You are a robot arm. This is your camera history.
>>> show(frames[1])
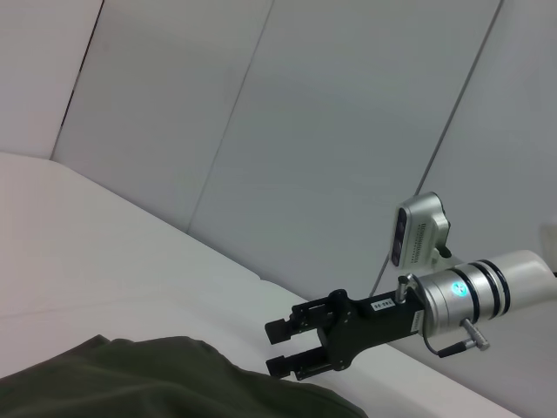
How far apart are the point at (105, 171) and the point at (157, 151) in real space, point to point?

0.138 metres

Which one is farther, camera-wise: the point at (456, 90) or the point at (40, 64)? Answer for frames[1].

the point at (40, 64)

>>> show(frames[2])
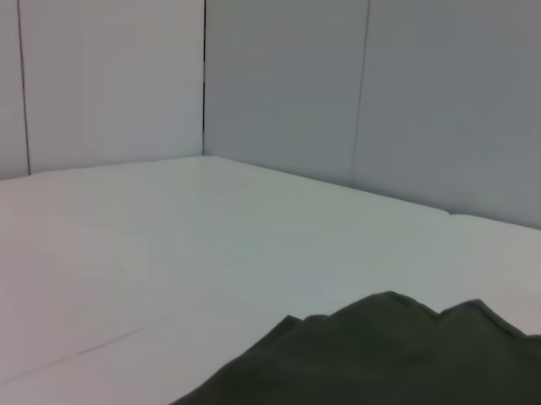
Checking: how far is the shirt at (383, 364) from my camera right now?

0.385 metres

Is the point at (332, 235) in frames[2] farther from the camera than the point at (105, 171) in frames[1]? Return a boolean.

false

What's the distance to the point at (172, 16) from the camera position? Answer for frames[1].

1.085 metres

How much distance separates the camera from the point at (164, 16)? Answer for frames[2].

1.064 metres

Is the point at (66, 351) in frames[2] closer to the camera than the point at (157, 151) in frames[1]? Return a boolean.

true

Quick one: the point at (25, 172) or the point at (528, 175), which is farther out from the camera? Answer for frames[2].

the point at (25, 172)

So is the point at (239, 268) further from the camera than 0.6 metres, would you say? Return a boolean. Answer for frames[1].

true

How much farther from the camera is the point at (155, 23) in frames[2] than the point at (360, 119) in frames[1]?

0.142 metres

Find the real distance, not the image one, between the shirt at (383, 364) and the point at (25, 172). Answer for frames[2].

0.762 metres

